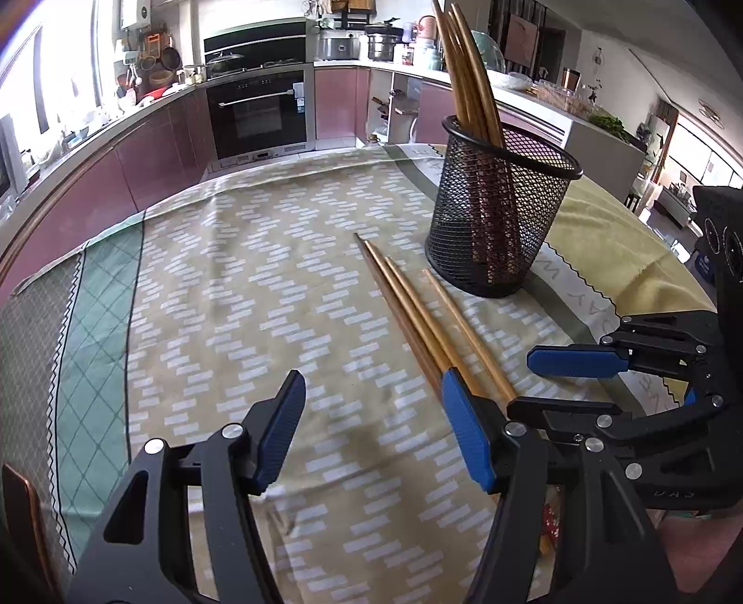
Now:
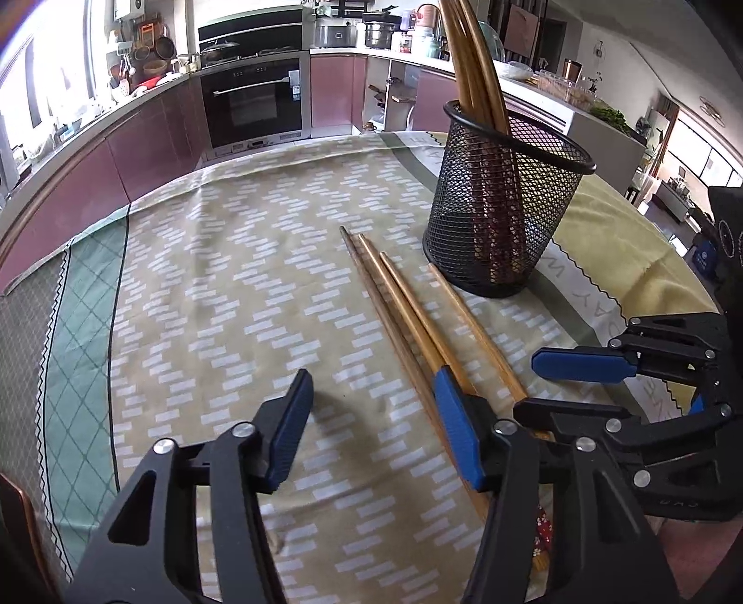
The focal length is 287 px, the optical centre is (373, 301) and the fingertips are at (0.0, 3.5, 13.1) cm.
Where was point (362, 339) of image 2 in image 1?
[369, 334]
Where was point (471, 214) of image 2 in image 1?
[468, 220]
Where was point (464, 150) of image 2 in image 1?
[462, 162]
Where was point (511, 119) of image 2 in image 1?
[506, 131]
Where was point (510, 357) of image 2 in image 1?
[506, 352]
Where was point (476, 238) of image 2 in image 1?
[474, 241]
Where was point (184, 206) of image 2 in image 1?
[199, 213]
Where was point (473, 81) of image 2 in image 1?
[470, 98]
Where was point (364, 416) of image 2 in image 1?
[371, 404]
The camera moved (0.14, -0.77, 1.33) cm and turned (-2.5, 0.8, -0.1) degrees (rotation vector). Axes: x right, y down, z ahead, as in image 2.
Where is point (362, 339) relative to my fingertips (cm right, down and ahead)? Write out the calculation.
In image 1: (369, 334)
Lens distortion: small
Corrected for the turn = (369, 334) rotated by (2.5, -0.8, 0.1) degrees = (365, 321)
Parallax in y = 321 - 339 = -18 px
Pixels from centre = 321 - 301 = 20 px
Depth = (focal length · move down - pixels from centre · move ahead) / parallax = (287 · (-0.77) - 20 · 1.33) / (-18) = (-220.99 - 26.6) / (-18) = -247.59 / (-18) = 13.8 cm
Right of the camera = (x - centre x) · depth / focal length = (362 - 373) · 13.8 / 287 = -0.5 cm
Down from the camera = (y - centre y) · depth / focal length = (339 - 301) · 13.8 / 287 = 1.8 cm
Offset = (right, down, depth) - fingertips = (-0.5, 1.8, 13.8) - (0.0, 3.5, 13.1) = (-0.5, -1.7, 0.7) cm
Between the fingers? maybe
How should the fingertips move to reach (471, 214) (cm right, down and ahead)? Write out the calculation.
In image 1: (468, 220)
Lens distortion: small
Corrected for the turn = (468, 220) rotated by (2.5, -0.8, 0.1) degrees = (465, 207)
Parallax in y = 207 - 214 = -7 px, too small to triangulate
Estimated depth ≈ 13.8 cm
Right of the camera ≈ 5.1 cm
Down from the camera ≈ -4.5 cm
Offset = (right, down, depth) - fingertips = (5.1, -4.5, 13.8) - (0.0, 3.5, 13.1) = (5.1, -8.0, 0.7) cm
Between the fingers? no
